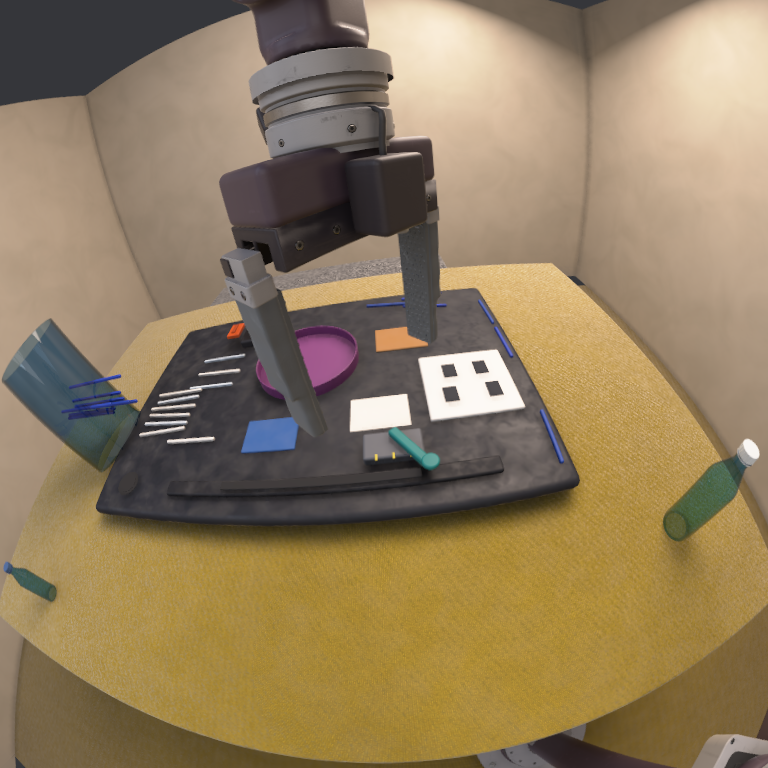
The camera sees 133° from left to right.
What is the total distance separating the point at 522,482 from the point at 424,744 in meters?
0.413

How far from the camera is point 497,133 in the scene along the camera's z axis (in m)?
1.846

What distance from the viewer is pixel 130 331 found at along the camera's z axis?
2.252 m

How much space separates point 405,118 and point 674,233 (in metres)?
1.921

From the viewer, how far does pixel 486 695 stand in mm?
278

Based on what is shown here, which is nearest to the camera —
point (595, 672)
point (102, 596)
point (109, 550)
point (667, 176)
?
point (595, 672)

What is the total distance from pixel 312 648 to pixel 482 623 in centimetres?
23.8

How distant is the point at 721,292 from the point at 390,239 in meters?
2.309

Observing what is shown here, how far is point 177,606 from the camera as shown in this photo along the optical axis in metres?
0.391

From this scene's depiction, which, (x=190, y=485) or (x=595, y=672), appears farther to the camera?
(x=190, y=485)

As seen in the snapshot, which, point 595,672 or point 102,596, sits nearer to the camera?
point 595,672

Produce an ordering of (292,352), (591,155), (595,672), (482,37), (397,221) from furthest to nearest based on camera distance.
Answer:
(591,155)
(482,37)
(595,672)
(292,352)
(397,221)

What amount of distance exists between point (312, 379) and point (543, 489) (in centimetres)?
50.4

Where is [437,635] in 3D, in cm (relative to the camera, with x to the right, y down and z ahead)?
(7.2, 34.0, 35.5)

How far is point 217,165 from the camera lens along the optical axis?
1884 mm

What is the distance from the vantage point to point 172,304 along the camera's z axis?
2.624 metres

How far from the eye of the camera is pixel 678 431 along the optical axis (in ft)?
1.697

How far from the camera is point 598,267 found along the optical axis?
224.5cm

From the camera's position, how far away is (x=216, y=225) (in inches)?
86.87

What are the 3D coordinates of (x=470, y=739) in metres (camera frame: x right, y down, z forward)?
(0.108, 0.446, 0.232)

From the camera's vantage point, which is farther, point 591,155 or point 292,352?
point 591,155

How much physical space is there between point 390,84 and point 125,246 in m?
2.520

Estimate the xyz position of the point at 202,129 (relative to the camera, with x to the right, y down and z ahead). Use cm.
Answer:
(-133.1, -186.7, 166.7)
